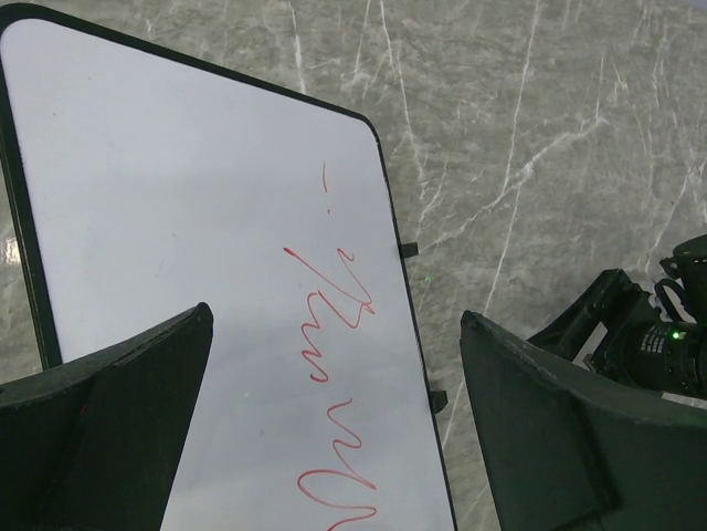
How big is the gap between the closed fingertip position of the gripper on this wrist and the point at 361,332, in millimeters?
181

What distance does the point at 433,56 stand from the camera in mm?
461

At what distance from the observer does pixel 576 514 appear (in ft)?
0.24

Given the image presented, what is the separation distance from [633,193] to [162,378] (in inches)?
24.11

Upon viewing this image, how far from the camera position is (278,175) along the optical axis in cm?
28.0

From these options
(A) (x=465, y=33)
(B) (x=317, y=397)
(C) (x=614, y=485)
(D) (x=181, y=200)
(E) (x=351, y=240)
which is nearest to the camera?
(C) (x=614, y=485)

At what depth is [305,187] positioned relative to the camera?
11.79 inches

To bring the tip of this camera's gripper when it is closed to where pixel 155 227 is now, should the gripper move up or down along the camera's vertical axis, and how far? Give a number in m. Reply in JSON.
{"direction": "up", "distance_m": 0.037}

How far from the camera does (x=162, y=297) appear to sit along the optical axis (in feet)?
0.65

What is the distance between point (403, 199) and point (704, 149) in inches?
19.04

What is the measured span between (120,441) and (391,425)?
275mm

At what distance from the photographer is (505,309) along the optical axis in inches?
18.51

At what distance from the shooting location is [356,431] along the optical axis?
302 mm

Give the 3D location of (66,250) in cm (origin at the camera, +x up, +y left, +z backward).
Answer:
(0.7, 11.2, -16.9)

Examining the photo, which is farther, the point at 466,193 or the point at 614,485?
the point at 466,193

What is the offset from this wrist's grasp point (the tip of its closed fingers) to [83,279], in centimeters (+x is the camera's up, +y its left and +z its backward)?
(1.3, 10.2, -2.3)

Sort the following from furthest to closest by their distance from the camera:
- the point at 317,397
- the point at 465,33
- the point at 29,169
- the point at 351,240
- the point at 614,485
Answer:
the point at 465,33 → the point at 351,240 → the point at 317,397 → the point at 29,169 → the point at 614,485

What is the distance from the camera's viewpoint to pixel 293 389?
0.26 m

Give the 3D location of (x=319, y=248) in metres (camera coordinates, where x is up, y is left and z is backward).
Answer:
(0.014, 0.022, -0.303)

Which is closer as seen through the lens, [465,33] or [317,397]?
[317,397]

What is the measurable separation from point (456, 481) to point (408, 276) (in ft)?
0.71

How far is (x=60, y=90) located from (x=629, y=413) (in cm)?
21.8

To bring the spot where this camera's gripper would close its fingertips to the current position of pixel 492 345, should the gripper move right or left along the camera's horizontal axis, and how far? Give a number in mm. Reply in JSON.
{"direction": "right", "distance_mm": 43}

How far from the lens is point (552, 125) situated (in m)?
0.51

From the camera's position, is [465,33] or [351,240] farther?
[465,33]

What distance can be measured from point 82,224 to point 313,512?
0.20 meters

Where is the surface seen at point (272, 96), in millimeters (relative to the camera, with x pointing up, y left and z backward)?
(114, 53, -287)
